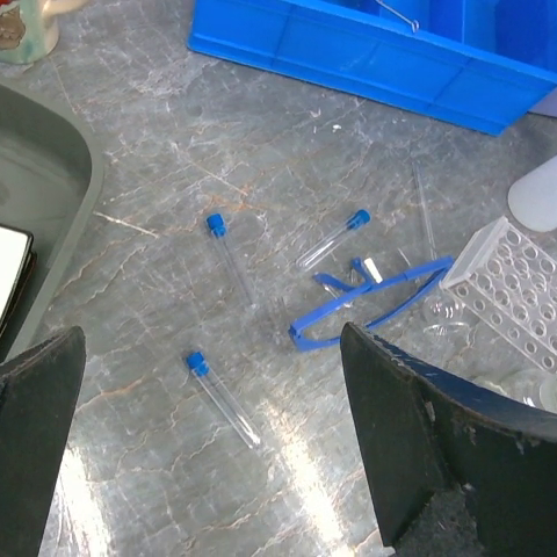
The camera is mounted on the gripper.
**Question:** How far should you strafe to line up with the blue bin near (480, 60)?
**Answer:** Right: 227 mm.

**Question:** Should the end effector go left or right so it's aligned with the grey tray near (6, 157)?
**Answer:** Left.

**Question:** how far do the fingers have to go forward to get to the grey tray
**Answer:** Roughly 239 mm.

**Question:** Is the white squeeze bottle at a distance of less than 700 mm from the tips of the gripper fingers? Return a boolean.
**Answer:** True

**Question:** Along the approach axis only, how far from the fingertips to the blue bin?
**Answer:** Roughly 309 mm.

